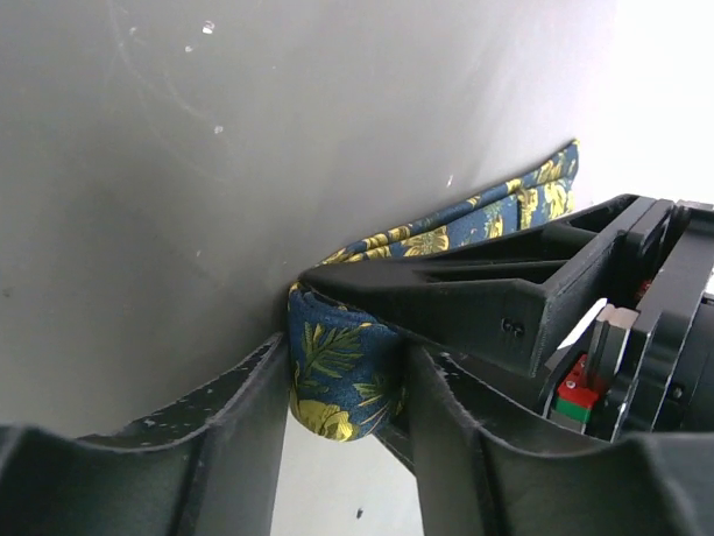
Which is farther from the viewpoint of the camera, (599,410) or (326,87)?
(326,87)

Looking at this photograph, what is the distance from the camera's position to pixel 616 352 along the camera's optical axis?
0.308ft

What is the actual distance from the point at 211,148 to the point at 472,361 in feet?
0.282

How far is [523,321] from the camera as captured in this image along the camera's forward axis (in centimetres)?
10.0

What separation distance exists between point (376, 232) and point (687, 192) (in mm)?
685

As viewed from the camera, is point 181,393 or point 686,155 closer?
point 181,393

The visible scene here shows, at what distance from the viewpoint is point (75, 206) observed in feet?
0.283

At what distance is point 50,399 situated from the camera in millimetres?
91

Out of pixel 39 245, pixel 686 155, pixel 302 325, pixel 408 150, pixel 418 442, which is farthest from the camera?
pixel 686 155

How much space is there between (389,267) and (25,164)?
0.325ft

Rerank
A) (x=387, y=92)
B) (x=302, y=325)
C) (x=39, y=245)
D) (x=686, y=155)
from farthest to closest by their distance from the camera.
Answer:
1. (x=686, y=155)
2. (x=387, y=92)
3. (x=302, y=325)
4. (x=39, y=245)

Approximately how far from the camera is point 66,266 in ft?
0.287

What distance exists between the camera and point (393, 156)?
18.0 centimetres

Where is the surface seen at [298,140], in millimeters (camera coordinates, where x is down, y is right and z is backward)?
(-37, -17, -133)

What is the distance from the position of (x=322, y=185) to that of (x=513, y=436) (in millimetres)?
101

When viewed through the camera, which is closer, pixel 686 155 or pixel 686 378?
pixel 686 378

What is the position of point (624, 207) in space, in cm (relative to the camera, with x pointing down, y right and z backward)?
(-2.1, 9.6, -16.3)

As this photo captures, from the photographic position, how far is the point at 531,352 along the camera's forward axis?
0.331ft

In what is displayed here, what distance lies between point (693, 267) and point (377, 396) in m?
0.091

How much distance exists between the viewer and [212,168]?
0.110 m

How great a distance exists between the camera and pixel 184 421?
0.074 m

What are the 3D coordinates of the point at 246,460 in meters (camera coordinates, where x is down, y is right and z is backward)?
(0.034, -0.020, -0.080)

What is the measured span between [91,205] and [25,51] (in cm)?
2.7
